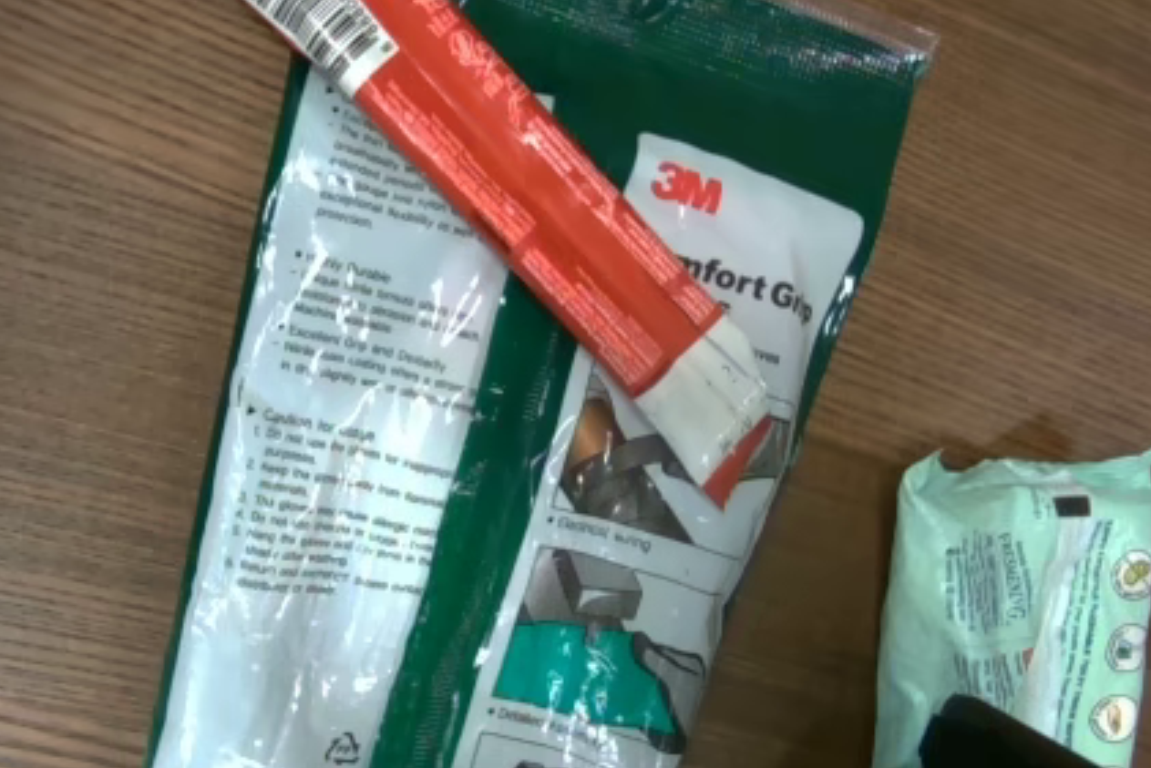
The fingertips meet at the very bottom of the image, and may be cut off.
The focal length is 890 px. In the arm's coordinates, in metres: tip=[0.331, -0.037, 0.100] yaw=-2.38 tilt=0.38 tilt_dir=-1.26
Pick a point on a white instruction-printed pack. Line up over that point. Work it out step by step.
White instruction-printed pack: pixel (468, 561)
Spot straight below the gripper: (377, 541)
Gap right in the picture ≈ 0.021 m
Gap up in the picture ≈ -0.006 m
Picture right, in the arm's axes = (cos(yaw), sin(yaw)) = (cos(-2.38), sin(-2.38)) = (-0.724, -0.690)
Picture up, in the arm's axes = (-sin(yaw), cos(yaw)) = (0.690, -0.724)
Move = gap right × picture right + gap up × picture up = 0.021 × (-0.724, -0.690) + (-0.006) × (0.690, -0.724) = (-0.019, -0.010) m
Target = tip + move = (0.331, -0.037) + (-0.019, -0.010) = (0.312, -0.047) m
Distance to move = √((-0.019)² + (-0.010)²) = 0.021 m
Lined up before moving (within 0.02 m)? 0.021 ≥ 0.02, so no
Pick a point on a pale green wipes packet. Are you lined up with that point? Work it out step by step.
Pale green wipes packet: pixel (1026, 537)
Spot straight below the gripper: (377, 541)
Gap right in the picture ≈ 0.150 m
Gap up in the picture ≈ -0.001 m
Picture right, in the arm's axes = (cos(yaw), sin(yaw)) = (cos(-2.38), sin(-2.38)) = (-0.724, -0.690)
Picture up, in the arm's axes = (-sin(yaw), cos(yaw)) = (0.690, -0.724)
Move = gap right × picture right + gap up × picture up = 0.150 × (-0.724, -0.690) + (-0.001) × (0.690, -0.724) = (-0.109, -0.103) m
Target = tip + move = (0.331, -0.037) + (-0.109, -0.103) = (0.222, -0.140) m
Distance to move = √((-0.109)² + (-0.103)²) = 0.150 m
Lined up (within 0.02 m)? 0.150 ≥ 0.02, so no
